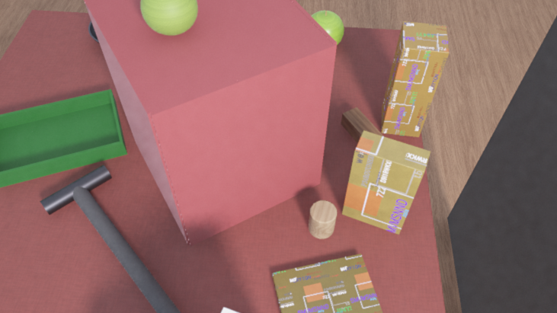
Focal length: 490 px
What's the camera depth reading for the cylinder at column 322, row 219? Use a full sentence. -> The distance between the lens and the cylinder at column 322, row 219 is 71.7cm.
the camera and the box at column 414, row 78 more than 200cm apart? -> No.
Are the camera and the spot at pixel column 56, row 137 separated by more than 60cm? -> Yes.
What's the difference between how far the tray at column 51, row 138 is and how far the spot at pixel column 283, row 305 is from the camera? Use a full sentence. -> The camera's distance to the tray at column 51, row 138 is greater than its distance to the spot at pixel column 283, row 305 by 19.8cm.
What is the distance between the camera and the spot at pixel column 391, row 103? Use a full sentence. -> The spot at pixel column 391, row 103 lies at roughly 82.5cm from the camera.
